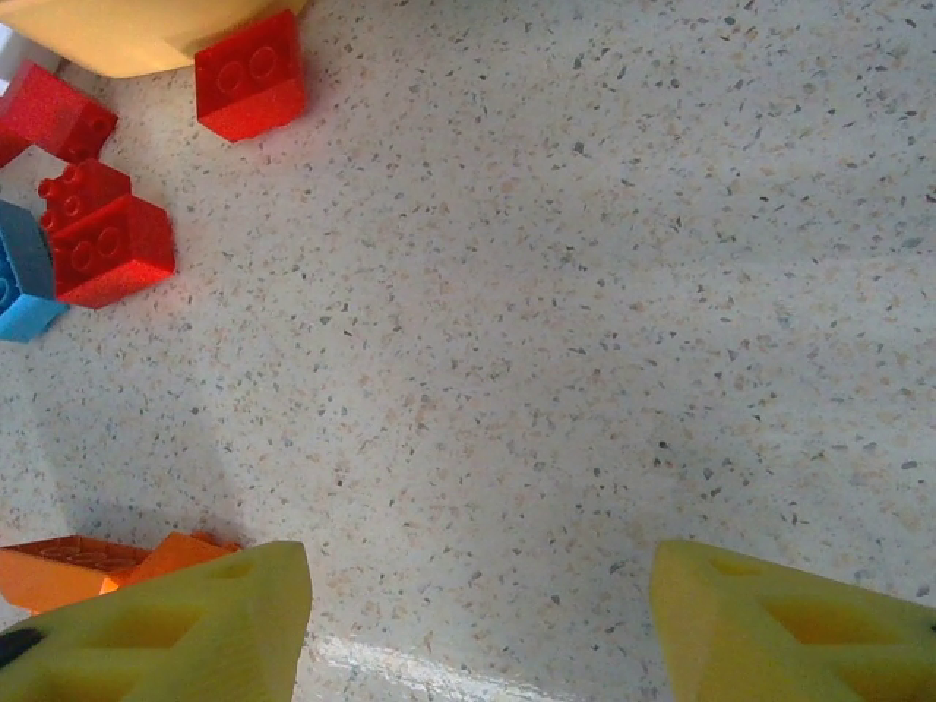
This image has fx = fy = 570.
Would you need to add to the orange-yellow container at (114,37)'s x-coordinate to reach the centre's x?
yes
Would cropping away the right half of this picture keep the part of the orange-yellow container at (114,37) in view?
yes
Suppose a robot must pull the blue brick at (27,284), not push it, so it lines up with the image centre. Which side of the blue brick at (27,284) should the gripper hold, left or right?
right
